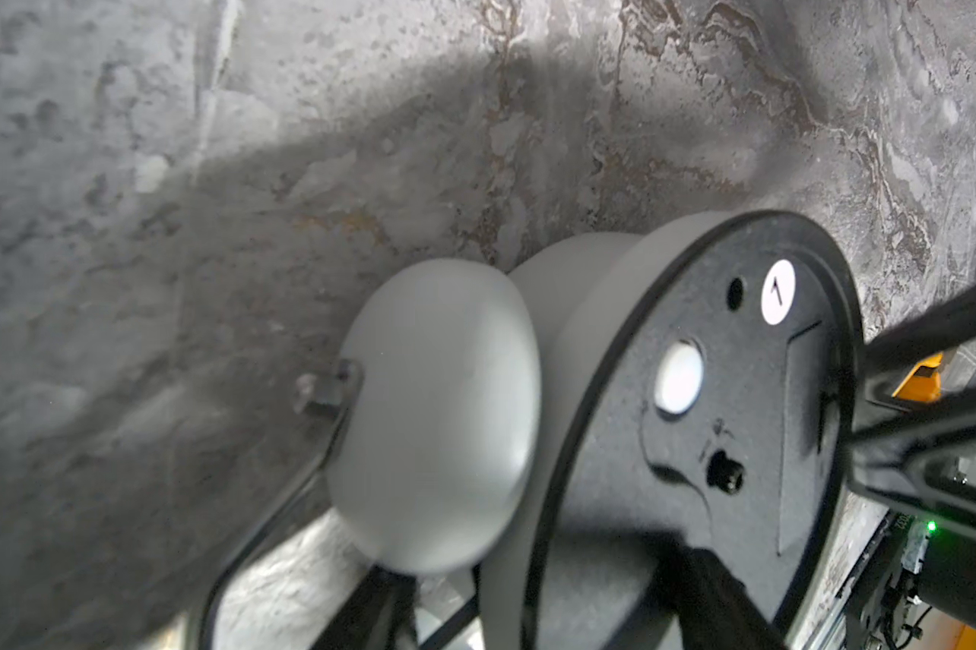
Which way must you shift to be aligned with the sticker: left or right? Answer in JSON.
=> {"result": "right"}
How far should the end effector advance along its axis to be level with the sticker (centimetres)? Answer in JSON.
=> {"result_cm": 2.8}
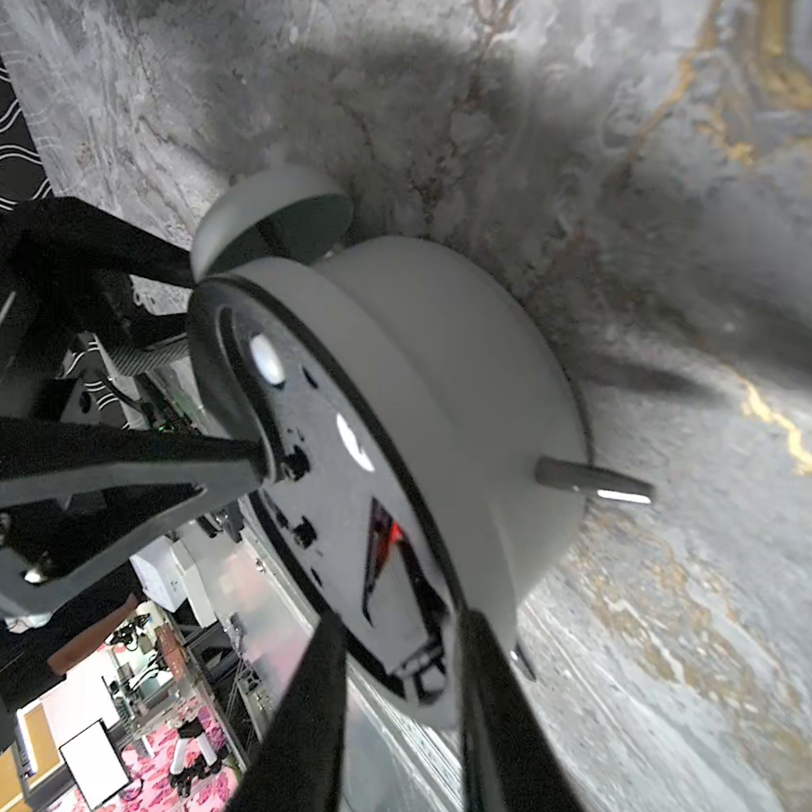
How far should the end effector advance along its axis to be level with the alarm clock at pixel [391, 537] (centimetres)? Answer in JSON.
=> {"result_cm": 2.2}
